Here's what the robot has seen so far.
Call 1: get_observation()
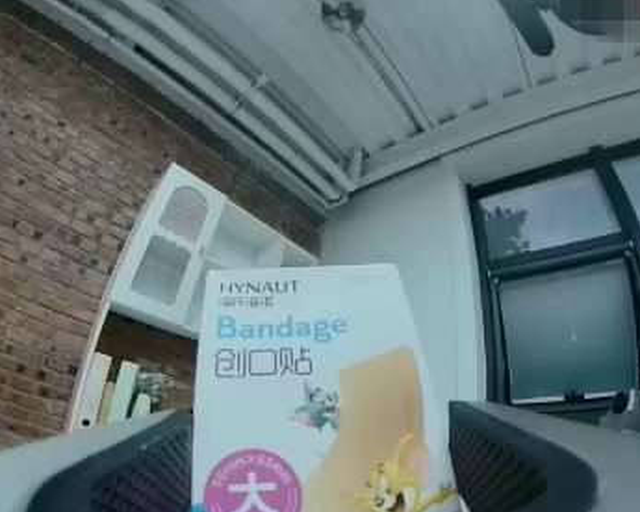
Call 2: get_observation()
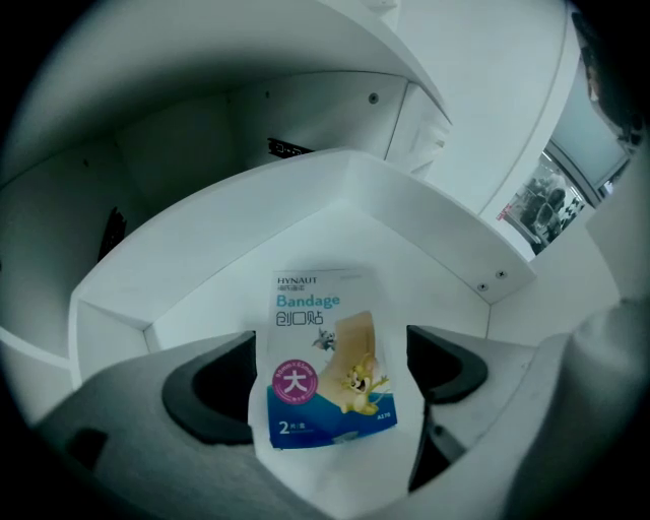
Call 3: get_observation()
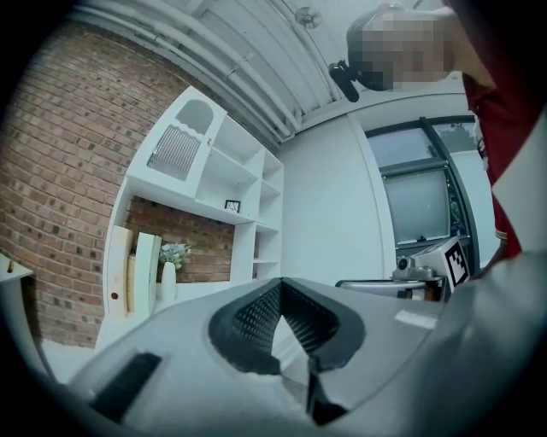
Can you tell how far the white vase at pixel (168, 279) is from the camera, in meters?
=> 0.49 m.
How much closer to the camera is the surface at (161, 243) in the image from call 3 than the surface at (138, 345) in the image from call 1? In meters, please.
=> 0.52 m.
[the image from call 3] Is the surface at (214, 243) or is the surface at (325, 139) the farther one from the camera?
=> The surface at (325, 139).
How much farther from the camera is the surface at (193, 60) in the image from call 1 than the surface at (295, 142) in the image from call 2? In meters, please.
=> 1.12 m.
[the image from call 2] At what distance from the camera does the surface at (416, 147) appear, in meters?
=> 0.24 m.
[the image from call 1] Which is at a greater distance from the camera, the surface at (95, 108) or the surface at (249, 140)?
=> The surface at (249, 140).
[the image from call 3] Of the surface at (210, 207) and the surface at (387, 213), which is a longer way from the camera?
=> The surface at (387, 213).
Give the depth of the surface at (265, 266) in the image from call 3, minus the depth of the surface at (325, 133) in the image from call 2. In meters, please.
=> 0.79 m.
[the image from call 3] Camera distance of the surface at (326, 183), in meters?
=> 1.24 m.
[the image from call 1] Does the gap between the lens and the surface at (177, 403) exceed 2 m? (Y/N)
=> N.
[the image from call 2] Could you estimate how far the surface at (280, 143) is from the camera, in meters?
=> 0.28 m.
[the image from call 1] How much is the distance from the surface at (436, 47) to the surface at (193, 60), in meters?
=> 1.41 m.
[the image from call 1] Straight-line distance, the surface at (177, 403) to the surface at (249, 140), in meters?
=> 1.61 m.
